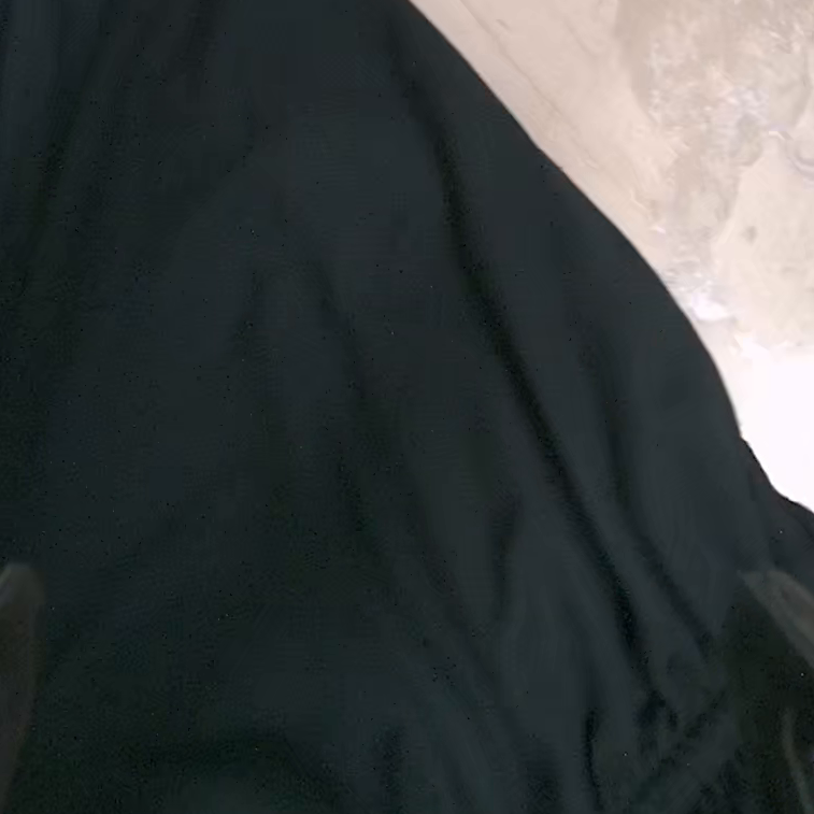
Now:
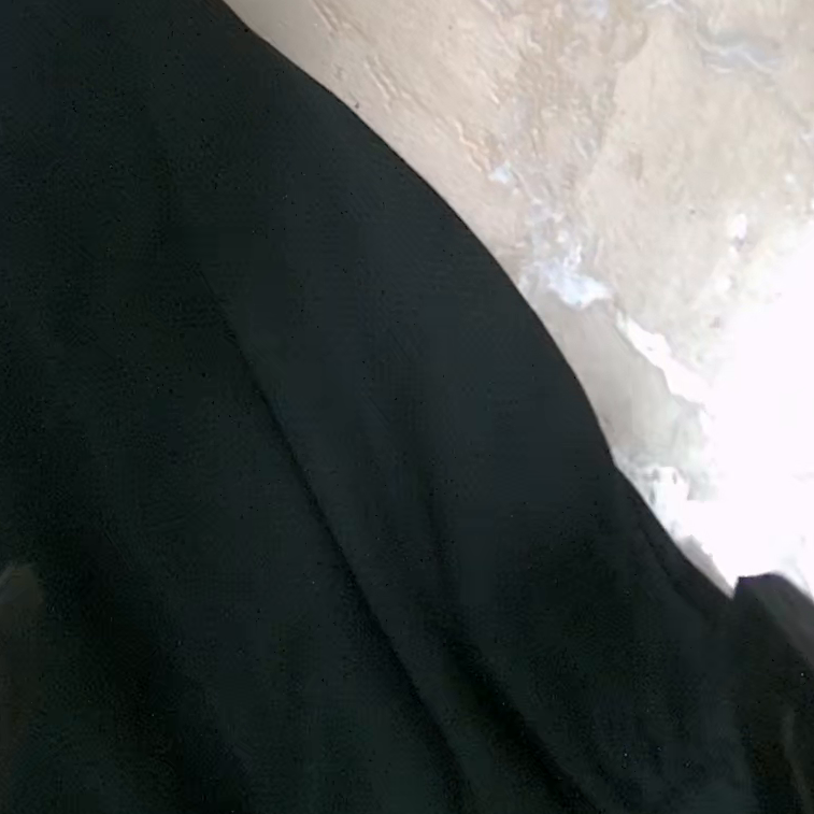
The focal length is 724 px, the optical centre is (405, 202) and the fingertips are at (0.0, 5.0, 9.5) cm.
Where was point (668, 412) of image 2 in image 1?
[765, 396]
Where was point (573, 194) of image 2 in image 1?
[707, 246]
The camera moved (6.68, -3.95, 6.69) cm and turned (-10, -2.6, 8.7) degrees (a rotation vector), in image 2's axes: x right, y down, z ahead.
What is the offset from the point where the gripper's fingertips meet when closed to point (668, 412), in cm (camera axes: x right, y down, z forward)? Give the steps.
In image 1: (765, 396)
Lens distortion: small
Without the rotation = (765, 396) rotated by (10, 2.6, -8.7) degrees = (813, 210)
Disparity in y = 210 - 412 = -202 px
Pixels from centre = 210 - 202 = 8 px
Depth = (focal length · move down - pixels from centre · move ahead) / disparity = (724 · (-3.95) - 8 · 6.69) / (-202) = (-2859.8 - 53.52) / (-202) = -2913.32 / (-202) = 14.4 cm
Right of the camera ≈ 5.2 cm
Down from the camera ≈ 3.9 cm
Offset = (right, down, depth) - fingertips = (5.2, 3.9, 14.4) - (0.0, 5.0, 9.5) = (5.2, -1.1, 4.9) cm
Would the fingertips close on that exact spot? no
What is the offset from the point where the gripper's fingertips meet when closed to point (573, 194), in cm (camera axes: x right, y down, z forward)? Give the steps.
In image 1: (707, 246)
Lens distortion: small
Without the rotation = (707, 246) rotated by (10, 2.6, -8.7) degrees = (743, 69)
Disparity in x = 743 - 573 = 170 px
Pixels from centre = 743 - 405 = 338 px
Depth = (focal length · move right - pixels from centre · move ahead) / disparity = (724 · 6.68 - 338 · 6.69) / 170 = (4836.32 - 2261.22) / 170 = 2575.1 / 170 = 15.1 cm
Right of the camera = (x - centre x) · depth / focal length = (573 - 405) · 15.1 / 724 = 3.5 cm
Down from the camera = (y - centre y) · depth / focal length = (194 - 202) · 15.1 / 724 = -0.2 cm
Offset = (right, down, depth) - fingertips = (3.5, -0.2, 15.1) - (0.0, 5.0, 9.5) = (3.5, -5.2, 5.6) cm
Would the fingertips close on that exact spot? no
